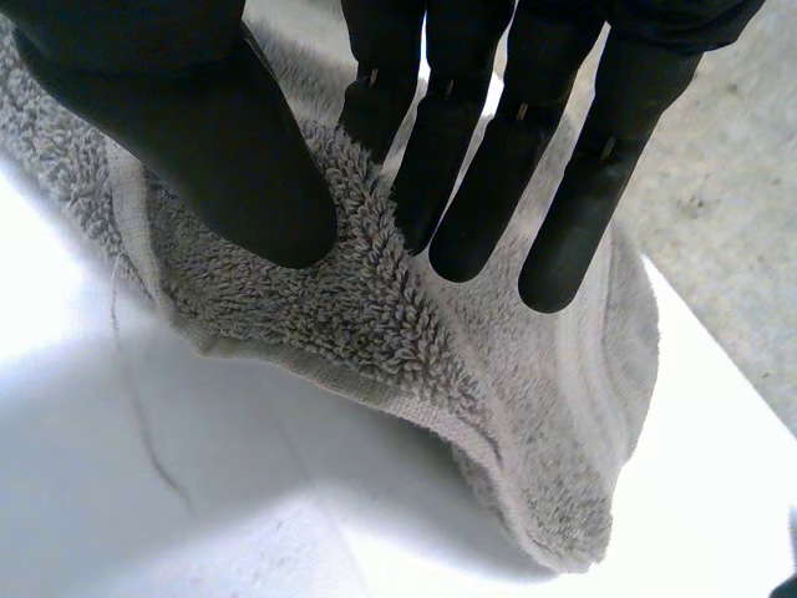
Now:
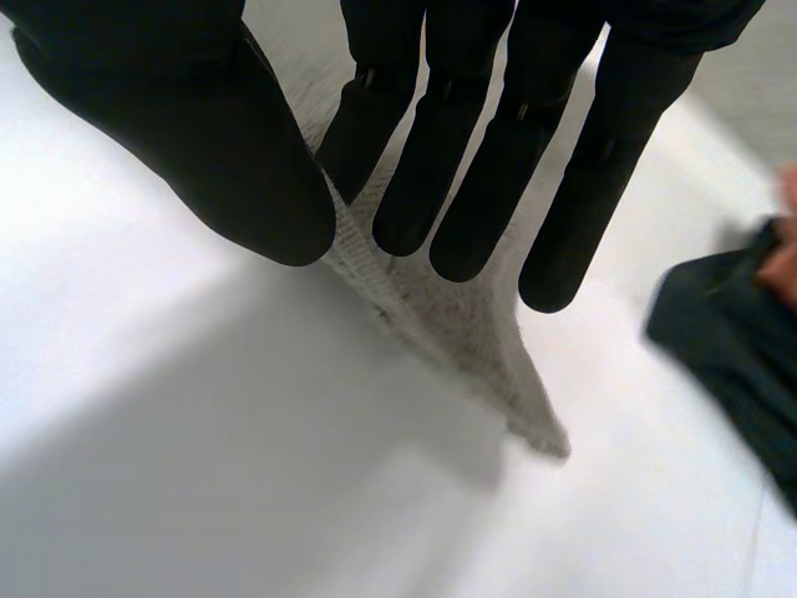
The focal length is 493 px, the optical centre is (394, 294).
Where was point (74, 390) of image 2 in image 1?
out of view
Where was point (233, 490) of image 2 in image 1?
out of view
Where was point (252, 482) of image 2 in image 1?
out of view
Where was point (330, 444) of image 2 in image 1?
out of view
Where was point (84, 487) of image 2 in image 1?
out of view
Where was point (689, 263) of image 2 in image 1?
[790, 590]
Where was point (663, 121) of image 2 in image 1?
[711, 372]
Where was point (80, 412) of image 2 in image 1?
out of view
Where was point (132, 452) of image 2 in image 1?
out of view
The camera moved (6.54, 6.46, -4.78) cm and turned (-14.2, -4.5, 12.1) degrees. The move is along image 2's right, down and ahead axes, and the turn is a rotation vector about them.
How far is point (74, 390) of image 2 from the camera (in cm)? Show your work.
Same point in image 1: out of view, so can't triangulate
Depth by eye ~ 14.2 cm
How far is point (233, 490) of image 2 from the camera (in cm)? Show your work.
Same point in image 1: out of view, so can't triangulate
Depth by eye ~ 14.7 cm
